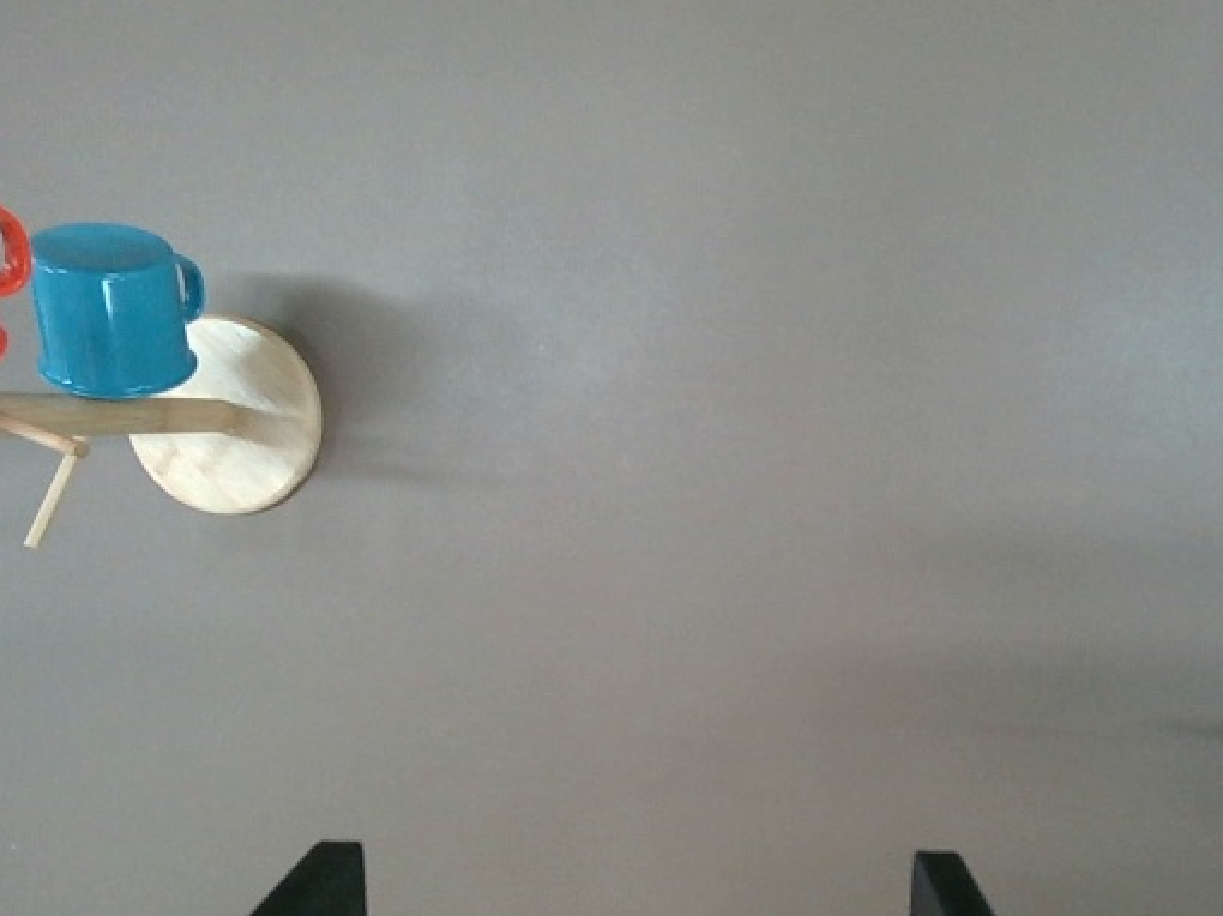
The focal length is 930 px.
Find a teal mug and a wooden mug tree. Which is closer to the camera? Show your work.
Teal mug: at (113, 310), depth ≈ 45.8 cm
Wooden mug tree: at (224, 444), depth ≈ 60.7 cm
Comparison: 45.8 < 60.7
Answer: teal mug
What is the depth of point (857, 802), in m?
0.64
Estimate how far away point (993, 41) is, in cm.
56.0
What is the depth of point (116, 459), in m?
0.63
